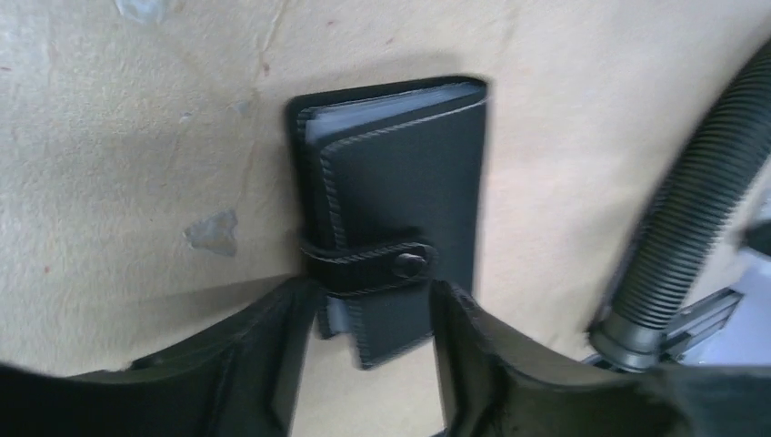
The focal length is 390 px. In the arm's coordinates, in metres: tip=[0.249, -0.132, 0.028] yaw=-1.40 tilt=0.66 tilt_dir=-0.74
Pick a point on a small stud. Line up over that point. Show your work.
Small stud: at (409, 264)
Going straight down, the gripper lands at: (371, 285)
Gap right in the image: about 0.011 m
Gap up in the image: about 0.010 m
Image right, in the arm's axes = (cos(yaw), sin(yaw)) = (cos(-1.40), sin(-1.40)) = (0.170, -0.985)
Image up, in the arm's axes = (-sin(yaw), cos(yaw)) = (0.985, 0.170)
Move = gap right * image right + gap up * image up = 0.011 * (0.170, -0.985) + 0.010 * (0.985, 0.170) = (0.012, -0.009) m
Goal = tip + move = (0.249, -0.132) + (0.012, -0.009) = (0.261, -0.141) m
Distance to move = sqrt(0.012^2 + (-0.009)^2) = 0.015 m
Already lined up (within 0.02 m)? 0.015 < 0.02, so yes
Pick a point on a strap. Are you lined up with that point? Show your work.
Strap: at (359, 270)
Going straight down, the gripper lands at: (371, 285)
Gap right in the image: about -0.008 m
Gap up in the image: about 0.013 m
Image right, in the arm's axes = (cos(yaw), sin(yaw)) = (cos(-1.40), sin(-1.40)) = (0.170, -0.985)
Image up, in the arm's axes = (-sin(yaw), cos(yaw)) = (0.985, 0.170)
Move = gap right * image right + gap up * image up = -0.008 * (0.170, -0.985) + 0.013 * (0.985, 0.170) = (0.011, 0.010) m
Goal = tip + move = (0.249, -0.132) + (0.011, 0.010) = (0.260, -0.122) m
Distance to move = sqrt(0.011^2 + 0.010^2) = 0.015 m
Lined up (within 0.02 m)? 0.015 < 0.02, so yes
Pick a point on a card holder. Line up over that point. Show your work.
Card holder: at (400, 182)
Going straight down, the gripper lands at: (371, 285)
Gap right in the image: about 0.008 m
Gap up in the image: about 0.041 m
Image right, in the arm's axes = (cos(yaw), sin(yaw)) = (cos(-1.40), sin(-1.40)) = (0.170, -0.985)
Image up, in the arm's axes = (-sin(yaw), cos(yaw)) = (0.985, 0.170)
Move = gap right * image right + gap up * image up = 0.008 * (0.170, -0.985) + 0.041 * (0.985, 0.170) = (0.042, -0.001) m
Goal = tip + move = (0.249, -0.132) + (0.042, -0.001) = (0.291, -0.133) m
Distance to move = sqrt(0.042^2 + (-0.001)^2) = 0.042 m
Already lined up (within 0.02 m)? 0.042 >= 0.02, so no
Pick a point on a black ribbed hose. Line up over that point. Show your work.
Black ribbed hose: at (691, 218)
Going straight down, the gripper lands at: (371, 285)
Gap right in the image: about 0.263 m
Gap up in the image: about -0.033 m (measured in the arm's xy plane; from this camera angle, the point appears above the landing spot)
Image right, in the arm's axes = (cos(yaw), sin(yaw)) = (cos(-1.40), sin(-1.40)) = (0.170, -0.985)
Image up, in the arm's axes = (-sin(yaw), cos(yaw)) = (0.985, 0.170)
Move = gap right * image right + gap up * image up = 0.263 * (0.170, -0.985) + (-0.033) * (0.985, 0.170) = (0.012, -0.265) m
Goal = tip + move = (0.249, -0.132) + (0.012, -0.265) = (0.261, -0.397) m
Distance to move = sqrt(0.012^2 + (-0.265)^2) = 0.265 m
Already lined up (within 0.02 m)? 0.265 >= 0.02, so no
